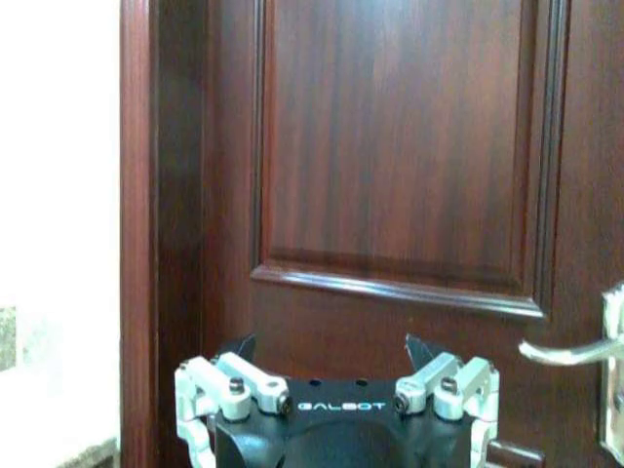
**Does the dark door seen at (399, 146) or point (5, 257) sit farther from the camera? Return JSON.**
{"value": "point (5, 257)"}

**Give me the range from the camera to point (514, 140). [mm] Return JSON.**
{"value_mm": 401}

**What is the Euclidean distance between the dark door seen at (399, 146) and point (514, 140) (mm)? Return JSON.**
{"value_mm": 145}

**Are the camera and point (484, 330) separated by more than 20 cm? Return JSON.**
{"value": true}

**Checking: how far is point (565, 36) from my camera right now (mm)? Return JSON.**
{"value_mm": 375}

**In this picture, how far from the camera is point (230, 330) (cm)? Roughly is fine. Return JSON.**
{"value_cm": 60}

